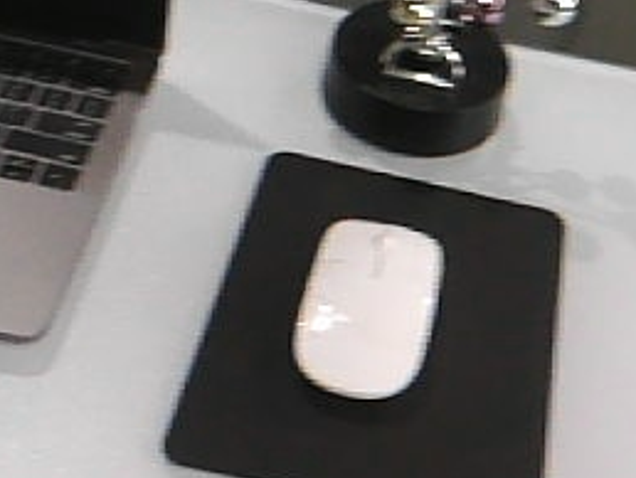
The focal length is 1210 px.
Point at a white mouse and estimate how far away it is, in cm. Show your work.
Pixel: (366, 311)
Opposite edges: (305, 294), (431, 325)
Apparent size = √((431 - 305)² + (325 - 294)²) = 130 px
Actual size ≈ 5.9 cm
Distance = focal length · actual size / apparent size = 1210 · 5.9 / 130 = 54.9 cm
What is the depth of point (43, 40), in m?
0.65
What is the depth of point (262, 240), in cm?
59.6
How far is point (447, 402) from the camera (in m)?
0.55
